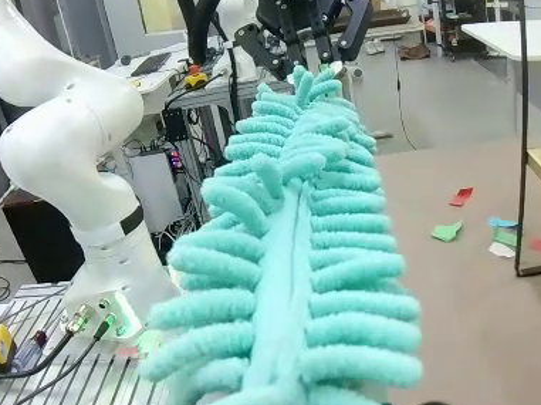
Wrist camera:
Prompt: Distance from camera: which is greater, the spot at (x=494, y=94) or the spot at (x=154, y=104)?
Response: The spot at (x=494, y=94).

Prompt: From where the camera stands, is the spot at (x=94, y=351) or the spot at (x=56, y=17) closer?
Response: The spot at (x=94, y=351).

Prompt: What's the range from the camera to the spot at (x=64, y=14)?
Response: Approximately 4.52 metres.

Prompt: Can you estimate how far the spot at (x=494, y=94) is from the spot at (x=423, y=262)?
Response: Approximately 3.55 metres.

Prompt: How far from the camera would you say the spot at (x=423, y=262) is?
Response: Approximately 0.62 metres.

Prompt: distance from camera to the spot at (x=22, y=91)?
Response: Approximately 0.67 metres.

Prompt: How far from the spot at (x=94, y=351) is the spot at (x=22, y=91)?
Response: Approximately 0.42 metres.

